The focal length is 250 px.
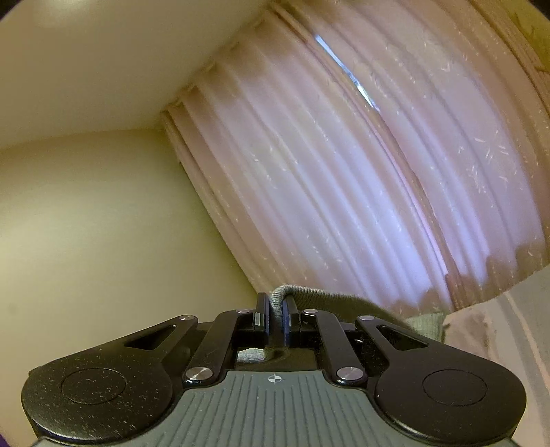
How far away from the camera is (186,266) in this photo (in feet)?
5.745

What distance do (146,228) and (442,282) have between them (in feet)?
6.360

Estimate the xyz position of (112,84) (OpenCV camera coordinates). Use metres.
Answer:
(-1.054, -1.029, 1.218)

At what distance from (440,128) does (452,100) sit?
0.182m

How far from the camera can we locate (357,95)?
44.80 inches

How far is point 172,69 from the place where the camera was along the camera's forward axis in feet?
4.738

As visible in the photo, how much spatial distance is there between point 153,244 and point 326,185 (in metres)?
1.198

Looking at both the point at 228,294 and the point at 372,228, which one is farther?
the point at 228,294

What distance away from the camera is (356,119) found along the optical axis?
119.0 cm

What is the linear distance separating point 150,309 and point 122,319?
204mm

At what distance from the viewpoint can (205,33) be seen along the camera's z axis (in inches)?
48.75

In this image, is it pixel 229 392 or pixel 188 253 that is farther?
pixel 188 253

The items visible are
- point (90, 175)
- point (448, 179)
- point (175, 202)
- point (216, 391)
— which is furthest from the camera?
point (175, 202)

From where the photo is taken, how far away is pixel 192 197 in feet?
6.723

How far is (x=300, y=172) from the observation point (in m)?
1.453

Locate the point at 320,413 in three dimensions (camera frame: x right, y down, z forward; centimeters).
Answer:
(1.1, 3.9, 4.7)

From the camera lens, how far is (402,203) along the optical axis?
1.221 meters

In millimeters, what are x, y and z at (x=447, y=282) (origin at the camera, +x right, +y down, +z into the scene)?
(1042, 260, 1217)

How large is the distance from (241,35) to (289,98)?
64.7 centimetres

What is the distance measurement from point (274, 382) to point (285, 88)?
5.093 ft

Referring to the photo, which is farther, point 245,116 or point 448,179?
point 245,116

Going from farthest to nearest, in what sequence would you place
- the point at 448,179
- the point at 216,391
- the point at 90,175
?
1. the point at 90,175
2. the point at 448,179
3. the point at 216,391

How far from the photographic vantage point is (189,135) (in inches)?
71.93
